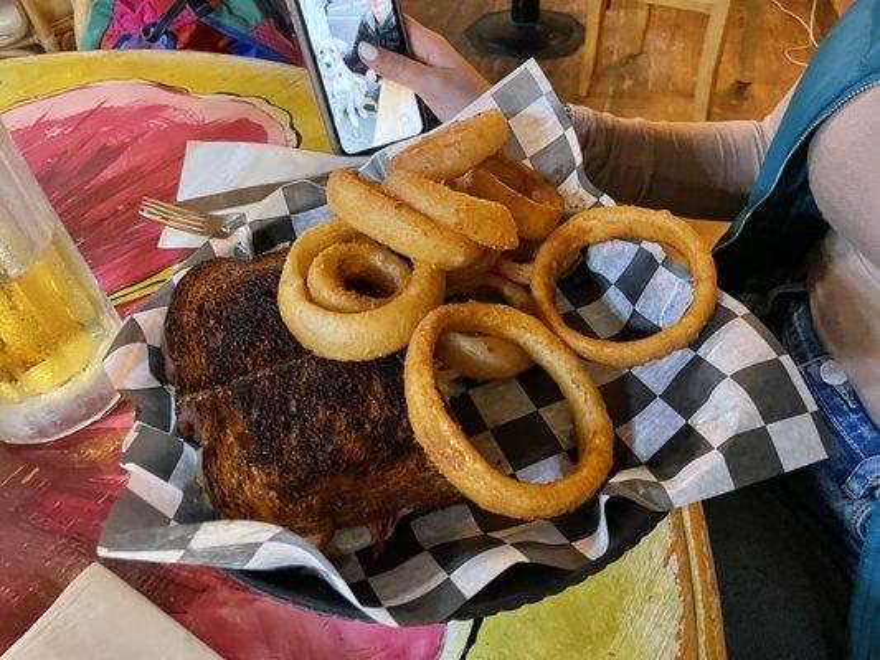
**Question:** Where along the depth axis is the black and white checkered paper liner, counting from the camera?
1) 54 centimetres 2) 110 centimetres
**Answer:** 1)

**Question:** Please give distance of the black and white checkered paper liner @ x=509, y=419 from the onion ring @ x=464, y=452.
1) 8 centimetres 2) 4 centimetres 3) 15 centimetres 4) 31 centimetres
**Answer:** 1)

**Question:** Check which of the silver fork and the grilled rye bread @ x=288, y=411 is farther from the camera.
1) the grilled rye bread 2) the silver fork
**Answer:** 2)

